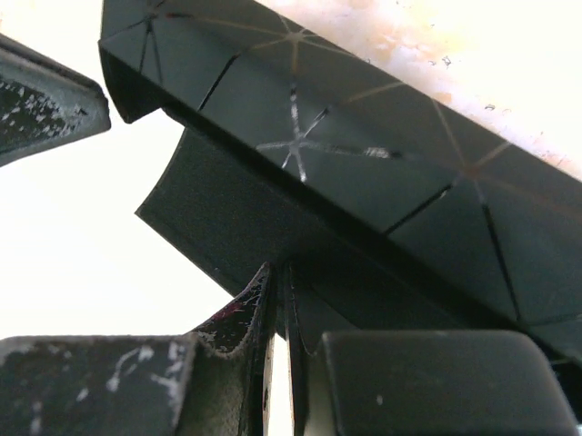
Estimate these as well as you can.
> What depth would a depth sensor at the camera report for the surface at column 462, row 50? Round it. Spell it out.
twelve centimetres
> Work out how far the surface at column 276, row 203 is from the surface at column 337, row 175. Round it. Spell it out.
four centimetres
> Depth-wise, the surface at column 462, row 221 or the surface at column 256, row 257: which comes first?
the surface at column 462, row 221
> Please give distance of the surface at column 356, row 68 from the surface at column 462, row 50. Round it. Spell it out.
four centimetres
